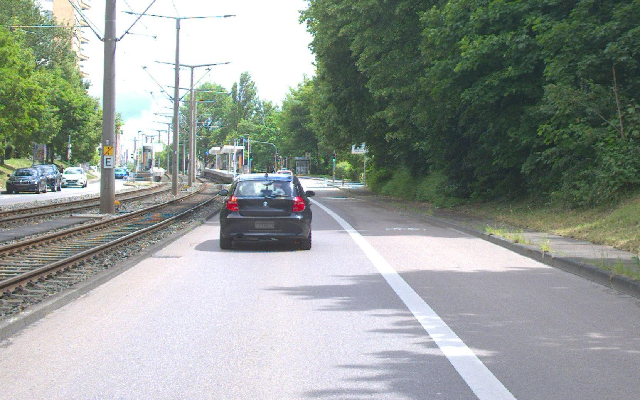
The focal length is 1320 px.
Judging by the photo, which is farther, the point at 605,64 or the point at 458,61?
the point at 458,61

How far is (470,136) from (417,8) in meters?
8.24

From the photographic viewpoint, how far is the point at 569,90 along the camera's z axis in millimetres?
33548

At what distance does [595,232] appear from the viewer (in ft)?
88.5

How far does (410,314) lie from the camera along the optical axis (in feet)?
46.0

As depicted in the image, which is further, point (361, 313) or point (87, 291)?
point (87, 291)

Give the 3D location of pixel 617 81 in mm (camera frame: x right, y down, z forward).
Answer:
(7421, -2935, 32810)

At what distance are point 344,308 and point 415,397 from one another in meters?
5.60

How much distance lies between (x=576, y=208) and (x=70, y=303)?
73.2 feet

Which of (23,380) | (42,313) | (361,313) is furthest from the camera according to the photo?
(361,313)

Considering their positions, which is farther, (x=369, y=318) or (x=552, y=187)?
(x=552, y=187)

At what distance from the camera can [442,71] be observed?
126 ft

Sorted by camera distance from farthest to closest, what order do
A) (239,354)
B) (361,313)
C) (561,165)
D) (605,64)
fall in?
1. (561,165)
2. (605,64)
3. (361,313)
4. (239,354)

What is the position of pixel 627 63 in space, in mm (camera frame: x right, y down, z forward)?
(7328, -3227, 31337)

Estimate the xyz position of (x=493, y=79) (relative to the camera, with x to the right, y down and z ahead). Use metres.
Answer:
(4.87, -3.36, 36.98)

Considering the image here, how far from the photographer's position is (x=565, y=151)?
33.5m

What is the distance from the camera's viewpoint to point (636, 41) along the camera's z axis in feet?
104

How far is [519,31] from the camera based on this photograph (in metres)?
36.8

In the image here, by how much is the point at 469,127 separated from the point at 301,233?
25.9 metres

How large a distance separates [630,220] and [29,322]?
17.9 metres

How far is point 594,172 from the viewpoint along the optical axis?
31560mm

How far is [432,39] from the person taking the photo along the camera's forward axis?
146ft

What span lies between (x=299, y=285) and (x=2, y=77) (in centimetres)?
5825
